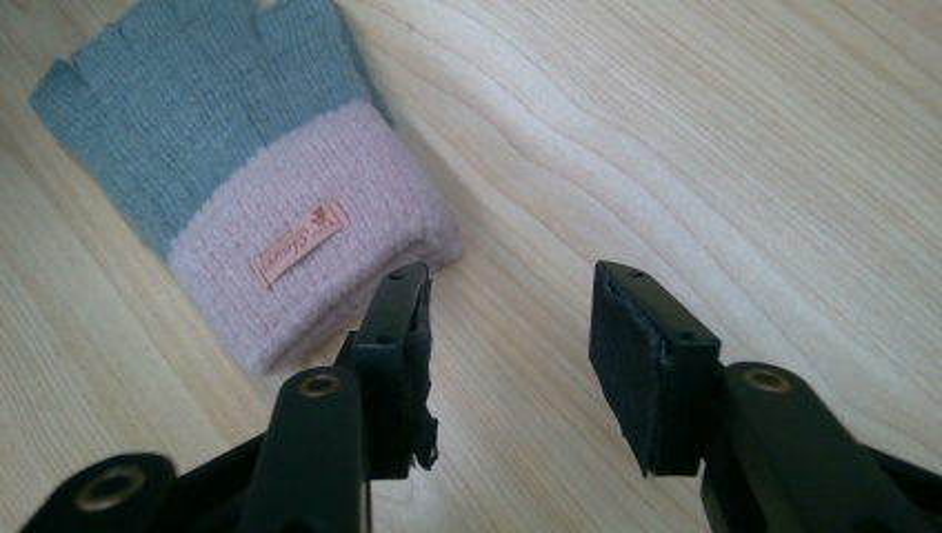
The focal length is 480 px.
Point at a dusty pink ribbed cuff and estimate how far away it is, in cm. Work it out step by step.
Position in the image: (341, 161)
Opposite edges: (198, 305), (415, 167)
Size in pixels = sqrt((415 - 198)**2 + (305 - 167)**2) = 257 px
Physical size ~ 7.8 cm
Distance from the camera = focal length * physical size / size in pixels = 480 * 7.8 / 257 = 14.6 cm
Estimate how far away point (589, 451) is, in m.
0.16
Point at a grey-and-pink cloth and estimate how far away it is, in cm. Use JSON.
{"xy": [214, 109], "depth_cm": 17.7}
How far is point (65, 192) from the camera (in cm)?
19.1
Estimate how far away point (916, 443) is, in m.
0.15
